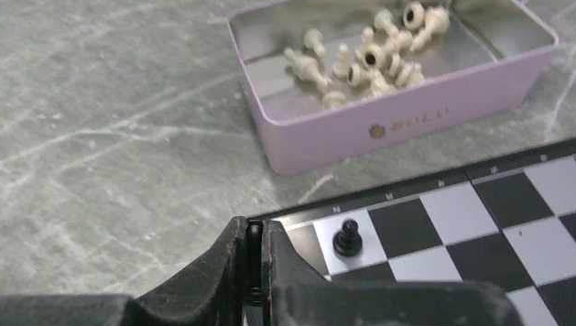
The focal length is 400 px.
How much farther away does point column 83, row 26 sit than point column 537, row 201? Give it in centimetres. Round it.
Answer: 15 cm
Point column 394, row 73 is how far from the camera? Give it in centimetres. Round it.
Answer: 30 cm
What is the depth value of point column 269, row 211? Give it in centimetres. Round it.
Answer: 25 cm
What is the distance between the camera and point column 393, row 221? Give it in centimetres. Round it.
Answer: 22 cm
What is the depth value of point column 271, row 207? Give it in centimetres. Round it.
Answer: 25 cm
What's the distance to point column 175, row 36 from the camera position? Give it in centimetres. Round it.
Answer: 36 cm
From point column 271, row 207, how far is point column 83, row 26? Give it in centimetres. Round it.
Answer: 27 cm
